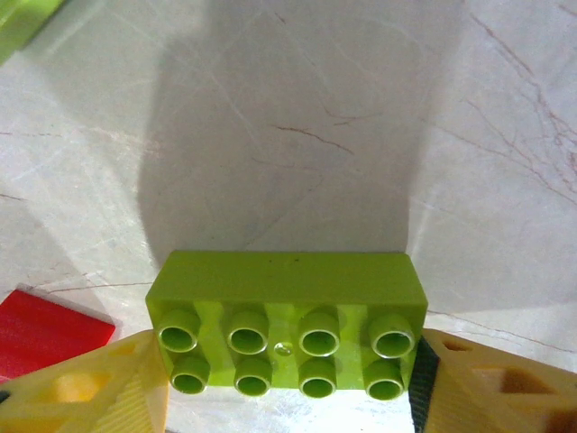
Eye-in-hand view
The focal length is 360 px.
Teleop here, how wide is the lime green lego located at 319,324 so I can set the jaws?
Approximately 35 mm.
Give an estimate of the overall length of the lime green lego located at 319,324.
Approximately 62 mm.
